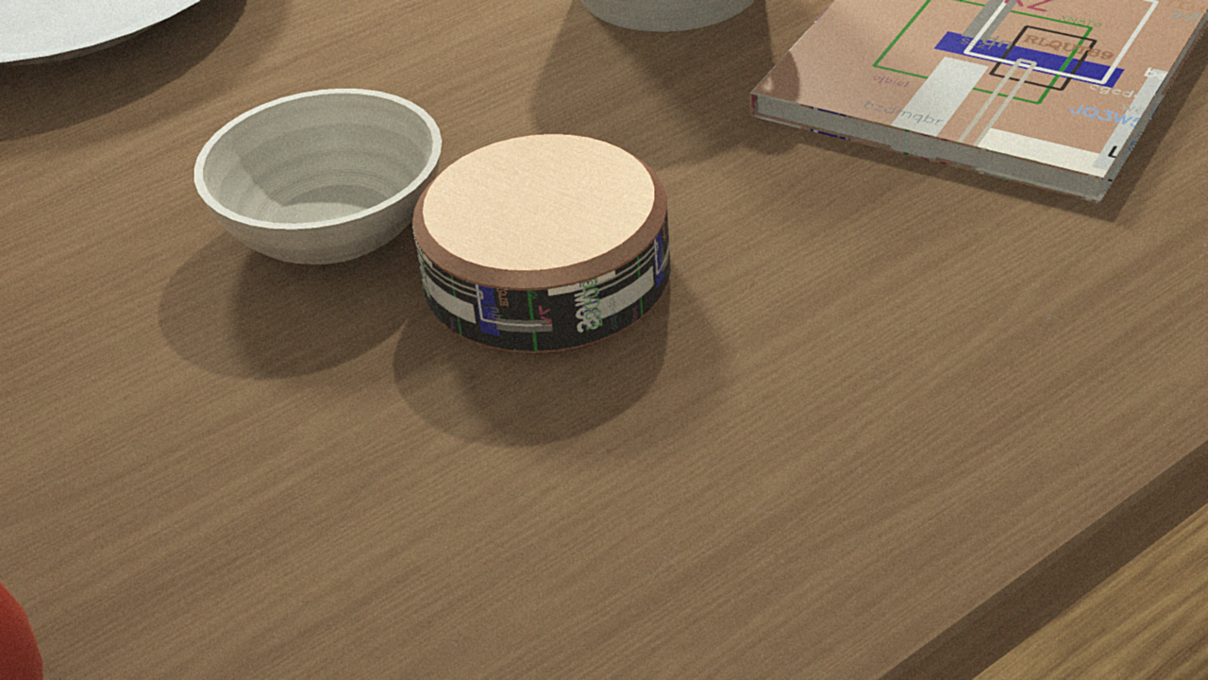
Give me the depth of the can at pixel (543,244). In inches, please. Number only. 22.3
which of point (810,33) and point (494,207) does the camera see from farther away point (810,33)
How far back from the lens is the bowl at pixel (320,173)? In inches, please. Number only. 25.8
Need to know the nearer one: point (228,164) or point (240,19). point (228,164)
